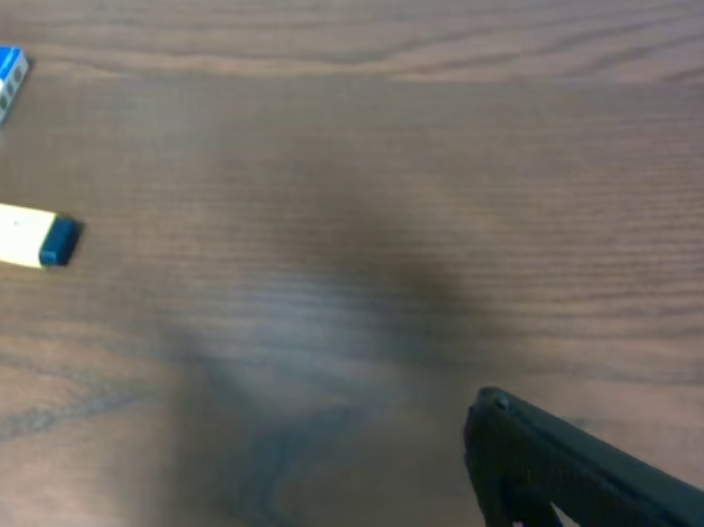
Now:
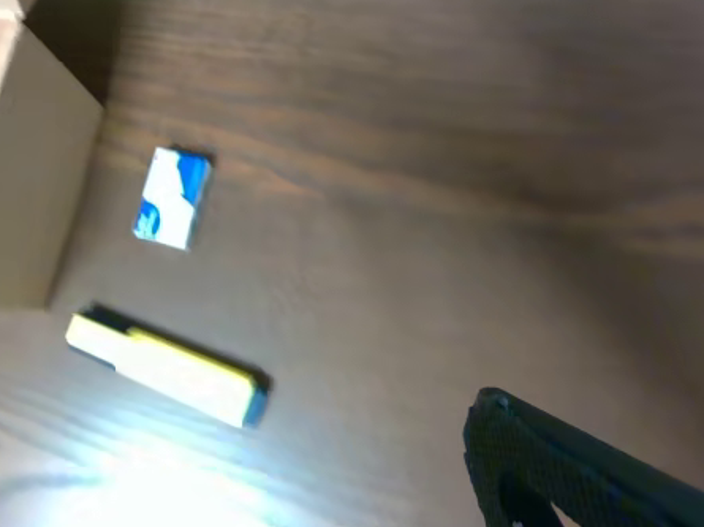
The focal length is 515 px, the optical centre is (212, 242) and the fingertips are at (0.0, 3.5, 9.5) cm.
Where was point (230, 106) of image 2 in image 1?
[49, 29]
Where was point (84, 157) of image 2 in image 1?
out of view
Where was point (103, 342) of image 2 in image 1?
out of view
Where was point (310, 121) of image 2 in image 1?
[123, 30]
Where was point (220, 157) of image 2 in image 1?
[37, 60]
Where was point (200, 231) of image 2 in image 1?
[11, 112]
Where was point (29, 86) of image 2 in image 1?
out of view
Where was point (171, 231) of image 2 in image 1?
out of view
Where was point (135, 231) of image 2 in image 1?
out of view
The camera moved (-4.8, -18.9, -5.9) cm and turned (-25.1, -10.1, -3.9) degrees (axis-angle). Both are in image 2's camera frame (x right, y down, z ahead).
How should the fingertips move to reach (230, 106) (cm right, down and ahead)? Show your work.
Match in image 1: (49, 29)
Lens distortion: small
Corrected for the turn = (49, 29) rotated by (25.1, 10.1, 3.9) degrees = (134, -313)
Shift in y = -313 - 106 = -419 px
Pixels from centre = -313 - 242 = -555 px
Depth = (focal length * move down - pixels from centre * move ahead) / shift = (515 * (-18.9) - (-555) * (-5.9)) / (-419) = (-9733.5 - 3274.5) / (-419) = -13008 / (-419) = 31.0 cm
Right of the camera = (x - centre x) * depth / focal length = (230 - 212) * 31.0 / 515 = 1.1 cm
Down from the camera = (y - centre y) * depth / focal length = (106 - 242) * 31.0 / 515 = -8.2 cm
Offset = (right, down, depth) - fingertips = (1.1, -8.2, 31.0) - (0.0, 3.5, 9.5) = (1.1, -11.7, 21.5) cm
Is that point where the fingertips would close? no
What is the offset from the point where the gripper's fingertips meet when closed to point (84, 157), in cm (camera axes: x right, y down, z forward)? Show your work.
Match in image 1: out of view, so can't triangulate
Depth by eye ≈ 31.5 cm
Right of the camera = (x - centre x) * depth / focal length = (84 - 212) * 31.5 / 515 = -7.8 cm
Down from the camera = (y - centre y) * depth / focal length = (157 - 242) * 31.5 / 515 = -5.2 cm
Offset = (right, down, depth) - fingertips = (-7.8, -5.2, 31.5) - (0.0, 3.5, 9.5) = (-7.8, -8.7, 22.0) cm
Is that point where the fingertips would close? no
